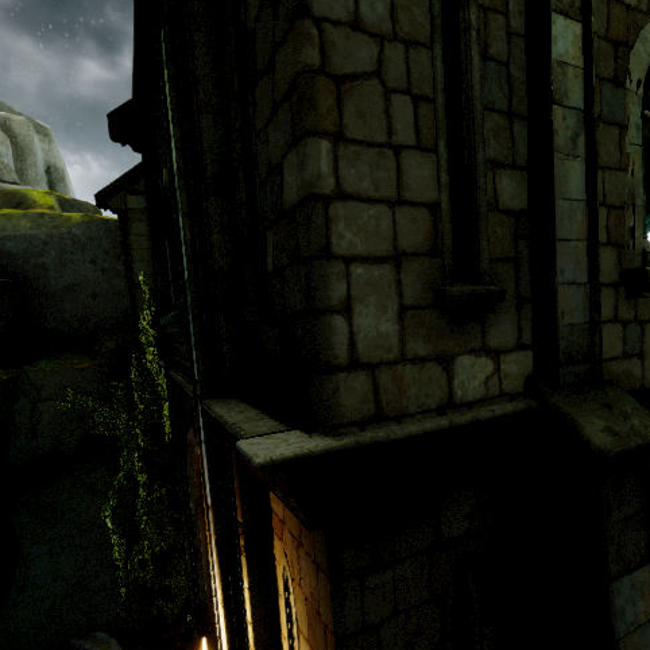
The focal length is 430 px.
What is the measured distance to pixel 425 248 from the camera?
2620 mm

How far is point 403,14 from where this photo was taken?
8.48 ft

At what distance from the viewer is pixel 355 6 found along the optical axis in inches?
97.0

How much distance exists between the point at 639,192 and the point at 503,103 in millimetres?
1404

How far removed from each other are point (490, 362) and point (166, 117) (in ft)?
12.4

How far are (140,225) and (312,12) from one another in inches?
394

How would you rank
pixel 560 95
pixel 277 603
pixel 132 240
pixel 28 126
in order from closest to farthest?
pixel 560 95, pixel 277 603, pixel 132 240, pixel 28 126

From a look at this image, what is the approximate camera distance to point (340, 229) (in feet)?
7.84

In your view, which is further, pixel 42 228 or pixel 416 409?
pixel 42 228

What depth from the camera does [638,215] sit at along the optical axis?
3292 mm

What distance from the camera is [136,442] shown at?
12.2 meters

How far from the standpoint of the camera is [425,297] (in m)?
2.61

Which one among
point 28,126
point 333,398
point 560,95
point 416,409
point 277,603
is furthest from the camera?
point 28,126

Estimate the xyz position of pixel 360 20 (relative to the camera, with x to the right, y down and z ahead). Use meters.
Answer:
(0.21, -1.64, 2.48)

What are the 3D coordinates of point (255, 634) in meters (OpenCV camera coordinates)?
(-0.64, 2.91, 3.87)

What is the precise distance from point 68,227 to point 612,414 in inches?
579

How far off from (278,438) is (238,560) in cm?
225

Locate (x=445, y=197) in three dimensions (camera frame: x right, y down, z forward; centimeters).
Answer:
(75, -77, 268)

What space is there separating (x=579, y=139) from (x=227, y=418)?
317 cm

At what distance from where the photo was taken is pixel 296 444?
7.48 ft

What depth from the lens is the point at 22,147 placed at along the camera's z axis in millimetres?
24641

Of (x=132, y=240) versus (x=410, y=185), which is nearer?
(x=410, y=185)

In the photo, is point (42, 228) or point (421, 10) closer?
point (421, 10)
